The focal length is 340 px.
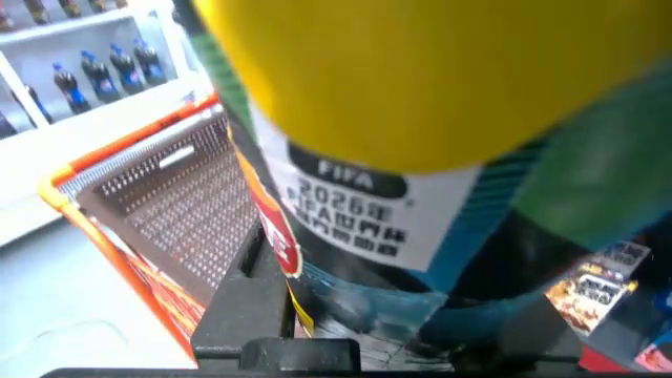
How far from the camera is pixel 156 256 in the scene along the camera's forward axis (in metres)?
0.510

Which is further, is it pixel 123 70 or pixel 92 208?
pixel 123 70

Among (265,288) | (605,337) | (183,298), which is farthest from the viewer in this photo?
(605,337)

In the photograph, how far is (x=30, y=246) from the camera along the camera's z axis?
1.507 metres

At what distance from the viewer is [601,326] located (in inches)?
28.10

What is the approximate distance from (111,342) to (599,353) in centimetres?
142.7

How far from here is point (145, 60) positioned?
152.3cm

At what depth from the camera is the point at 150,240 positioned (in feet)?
1.822

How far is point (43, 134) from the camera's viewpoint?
1411mm

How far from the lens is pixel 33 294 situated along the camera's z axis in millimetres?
1355

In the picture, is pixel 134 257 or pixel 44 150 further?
pixel 44 150

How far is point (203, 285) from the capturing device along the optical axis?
0.488m

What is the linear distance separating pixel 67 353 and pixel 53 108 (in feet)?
3.174

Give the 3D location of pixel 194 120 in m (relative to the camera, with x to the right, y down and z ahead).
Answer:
(-0.275, -0.145, 0.678)

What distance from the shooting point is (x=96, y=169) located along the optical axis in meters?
0.584

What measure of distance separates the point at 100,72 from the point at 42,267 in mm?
851

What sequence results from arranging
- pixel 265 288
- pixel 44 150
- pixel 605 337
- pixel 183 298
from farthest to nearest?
pixel 44 150 > pixel 605 337 > pixel 183 298 > pixel 265 288

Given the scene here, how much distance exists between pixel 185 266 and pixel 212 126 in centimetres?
29.4

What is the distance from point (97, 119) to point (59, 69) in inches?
8.68

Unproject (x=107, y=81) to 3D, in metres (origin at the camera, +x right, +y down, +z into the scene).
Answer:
(-0.997, -0.493, 1.508)

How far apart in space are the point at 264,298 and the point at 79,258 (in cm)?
176.6

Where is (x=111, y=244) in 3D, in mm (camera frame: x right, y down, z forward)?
(-352, 79, 544)

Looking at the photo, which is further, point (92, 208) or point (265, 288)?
point (92, 208)
